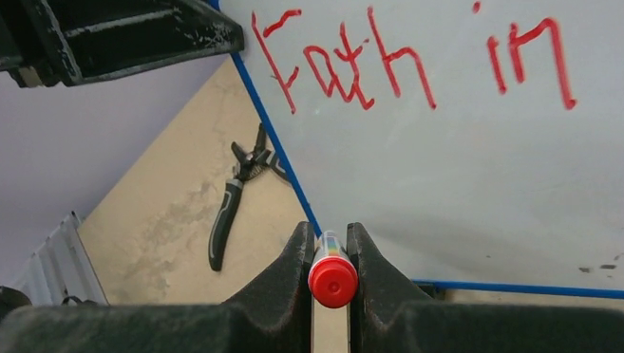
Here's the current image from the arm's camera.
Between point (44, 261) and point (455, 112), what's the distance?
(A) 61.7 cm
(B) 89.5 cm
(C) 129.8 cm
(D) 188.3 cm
(A) 61.7 cm
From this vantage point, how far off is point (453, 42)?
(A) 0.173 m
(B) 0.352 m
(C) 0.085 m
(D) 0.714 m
(A) 0.173 m
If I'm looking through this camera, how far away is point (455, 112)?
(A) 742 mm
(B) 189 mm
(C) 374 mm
(B) 189 mm
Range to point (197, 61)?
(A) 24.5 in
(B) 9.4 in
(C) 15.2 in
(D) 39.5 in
(A) 24.5 in
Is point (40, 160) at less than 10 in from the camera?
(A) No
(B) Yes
(A) No
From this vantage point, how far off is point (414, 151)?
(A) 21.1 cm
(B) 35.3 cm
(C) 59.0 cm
(A) 21.1 cm
